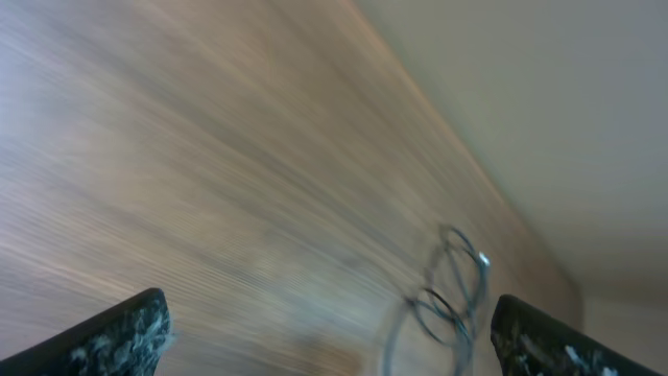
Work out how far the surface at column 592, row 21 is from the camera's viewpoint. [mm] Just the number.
336
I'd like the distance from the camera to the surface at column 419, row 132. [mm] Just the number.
463
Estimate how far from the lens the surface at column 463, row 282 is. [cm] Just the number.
50.6
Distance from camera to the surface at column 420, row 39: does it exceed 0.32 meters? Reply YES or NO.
YES.
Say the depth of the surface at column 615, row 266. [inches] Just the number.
28.2
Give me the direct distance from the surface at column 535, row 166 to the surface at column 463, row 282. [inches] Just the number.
8.8
